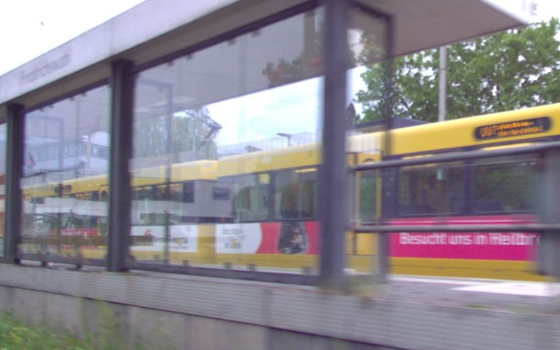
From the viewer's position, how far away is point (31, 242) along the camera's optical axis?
951 cm

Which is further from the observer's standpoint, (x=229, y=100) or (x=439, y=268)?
(x=439, y=268)

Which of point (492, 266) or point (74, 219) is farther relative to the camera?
point (492, 266)

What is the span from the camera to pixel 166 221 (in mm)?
7703

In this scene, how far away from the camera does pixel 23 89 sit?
30.7ft

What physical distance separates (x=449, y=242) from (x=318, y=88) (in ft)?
21.7

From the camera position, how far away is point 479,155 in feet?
11.4

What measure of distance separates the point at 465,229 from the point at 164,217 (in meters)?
4.79

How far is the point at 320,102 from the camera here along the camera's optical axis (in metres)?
4.53

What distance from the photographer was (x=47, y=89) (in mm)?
8967

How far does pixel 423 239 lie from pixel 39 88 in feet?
20.8

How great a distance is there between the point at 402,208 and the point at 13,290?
6.39 metres

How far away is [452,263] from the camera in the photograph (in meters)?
10.2

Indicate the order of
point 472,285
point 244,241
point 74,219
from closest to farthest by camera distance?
1. point 472,285
2. point 74,219
3. point 244,241

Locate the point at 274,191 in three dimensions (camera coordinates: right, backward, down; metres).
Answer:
(-0.11, -17.55, 0.46)

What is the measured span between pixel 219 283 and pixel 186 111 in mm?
4447

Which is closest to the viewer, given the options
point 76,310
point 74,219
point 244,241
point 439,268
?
point 76,310

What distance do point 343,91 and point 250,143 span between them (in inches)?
43.5

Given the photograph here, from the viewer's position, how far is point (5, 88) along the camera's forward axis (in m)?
9.91

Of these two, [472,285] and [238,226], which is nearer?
[472,285]

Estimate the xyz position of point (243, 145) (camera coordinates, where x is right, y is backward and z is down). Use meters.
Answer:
(-0.29, -5.46, -0.24)

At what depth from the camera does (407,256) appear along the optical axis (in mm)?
11048

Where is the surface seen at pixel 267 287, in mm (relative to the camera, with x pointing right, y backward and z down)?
(-89, -5000, 883)
